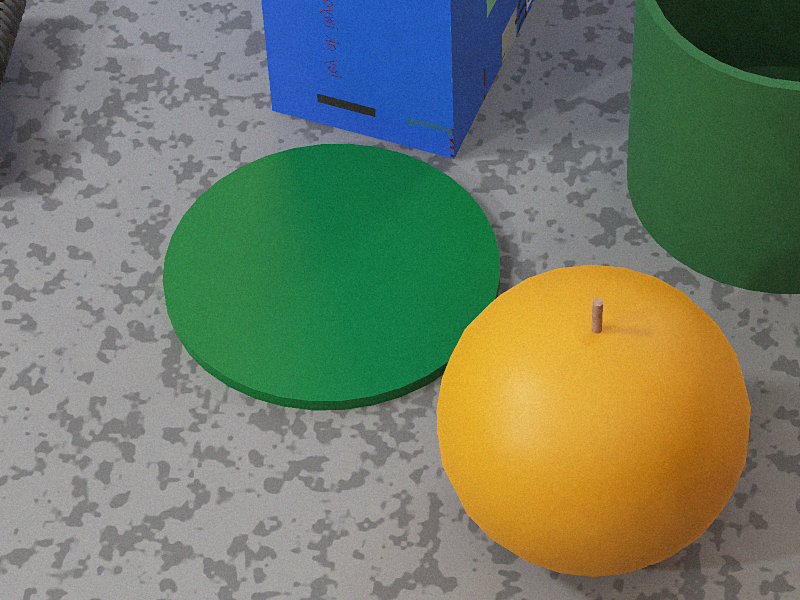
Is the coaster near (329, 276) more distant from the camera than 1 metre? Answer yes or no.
no
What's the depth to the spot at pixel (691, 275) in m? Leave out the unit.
0.724
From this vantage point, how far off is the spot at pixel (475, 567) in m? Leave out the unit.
0.665
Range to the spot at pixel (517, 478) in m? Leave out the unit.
0.619
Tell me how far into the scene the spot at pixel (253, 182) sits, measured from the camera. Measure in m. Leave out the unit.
0.745
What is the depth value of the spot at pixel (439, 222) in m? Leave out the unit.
0.734
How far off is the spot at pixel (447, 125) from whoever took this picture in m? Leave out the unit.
0.743
